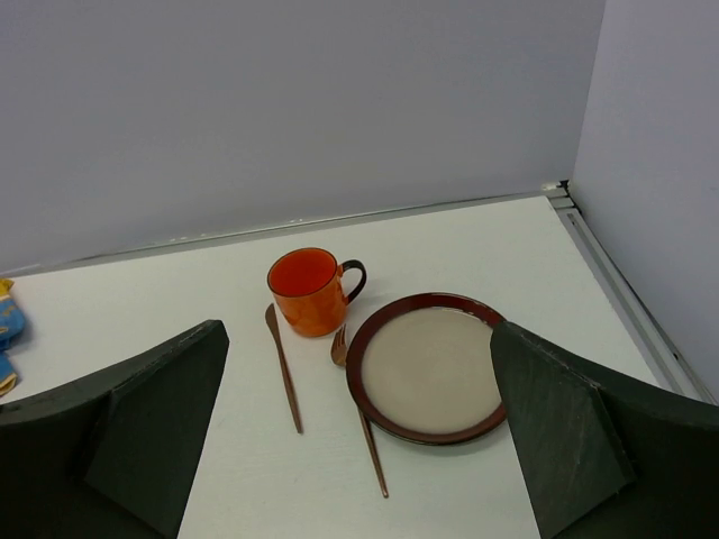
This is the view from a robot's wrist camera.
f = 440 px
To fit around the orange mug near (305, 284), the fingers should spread 106 mm.
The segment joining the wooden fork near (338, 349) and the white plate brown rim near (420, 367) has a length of 102 mm.
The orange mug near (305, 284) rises 86 mm from the table.
